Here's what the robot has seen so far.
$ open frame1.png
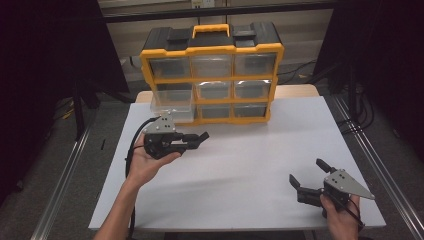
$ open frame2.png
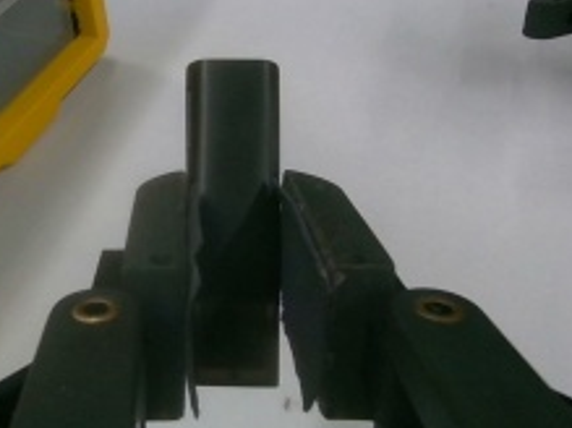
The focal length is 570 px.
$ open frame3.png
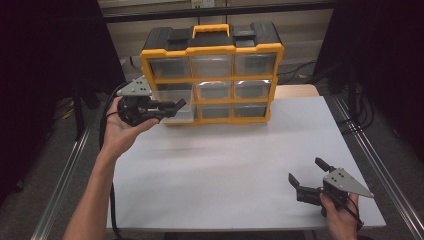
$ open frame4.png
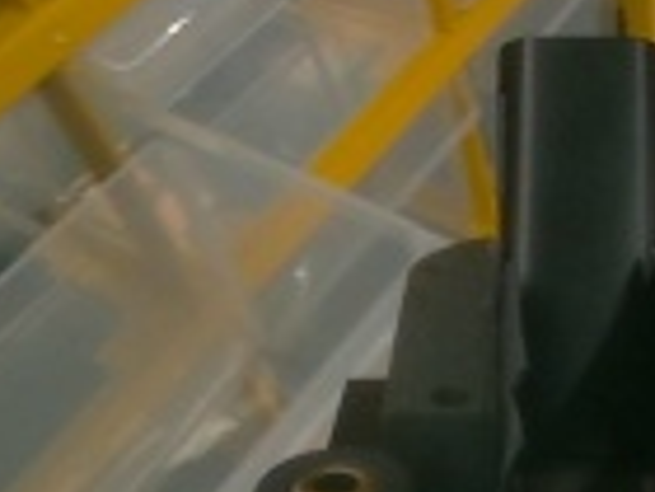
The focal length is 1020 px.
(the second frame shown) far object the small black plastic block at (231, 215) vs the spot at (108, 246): The spot at (108, 246).
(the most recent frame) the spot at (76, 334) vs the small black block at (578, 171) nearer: The small black block at (578, 171).
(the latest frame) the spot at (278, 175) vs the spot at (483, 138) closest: The spot at (278, 175).
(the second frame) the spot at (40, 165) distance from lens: 330 mm.
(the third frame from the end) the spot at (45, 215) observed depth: 308 mm.
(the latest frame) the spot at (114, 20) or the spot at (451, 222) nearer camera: The spot at (114, 20).
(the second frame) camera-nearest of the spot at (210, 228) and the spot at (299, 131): The spot at (210, 228).
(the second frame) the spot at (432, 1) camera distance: 484 mm.
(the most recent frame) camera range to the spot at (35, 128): 233 mm.
